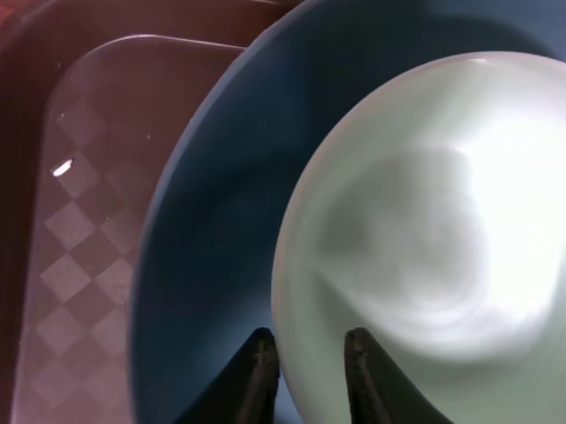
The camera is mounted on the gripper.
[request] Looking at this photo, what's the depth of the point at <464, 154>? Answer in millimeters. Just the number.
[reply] 124
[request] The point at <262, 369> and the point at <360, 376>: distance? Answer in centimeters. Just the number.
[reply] 1.9
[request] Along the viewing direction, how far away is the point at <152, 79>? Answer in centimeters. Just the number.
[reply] 13.6
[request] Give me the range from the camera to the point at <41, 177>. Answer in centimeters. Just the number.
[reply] 13.3
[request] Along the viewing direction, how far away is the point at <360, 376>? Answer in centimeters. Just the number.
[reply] 7.2
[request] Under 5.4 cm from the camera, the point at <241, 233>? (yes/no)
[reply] No
